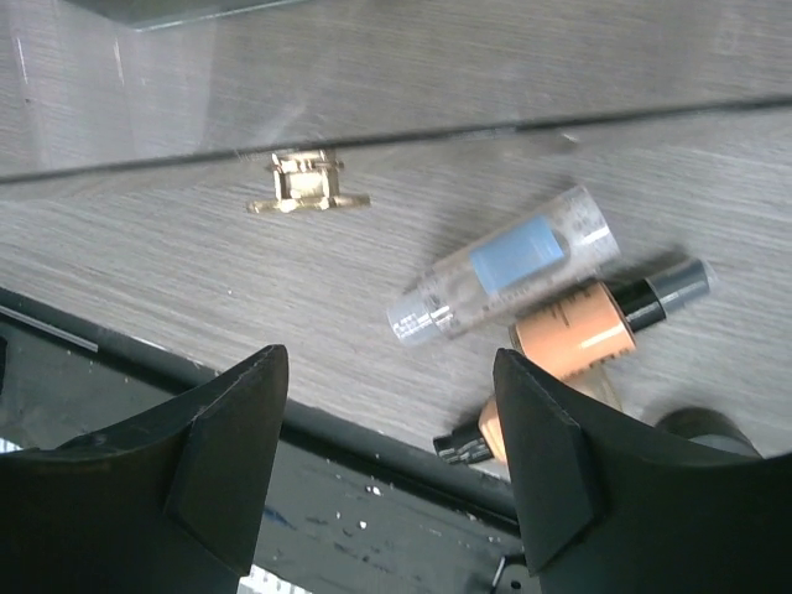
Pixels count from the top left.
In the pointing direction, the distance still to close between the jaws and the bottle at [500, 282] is 2.7 inches.
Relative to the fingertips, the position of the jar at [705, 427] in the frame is lower.
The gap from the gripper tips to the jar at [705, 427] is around 7.1 inches.
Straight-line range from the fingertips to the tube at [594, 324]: 4.7 inches.
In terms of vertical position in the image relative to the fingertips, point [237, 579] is further down.
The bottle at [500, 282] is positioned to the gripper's right.
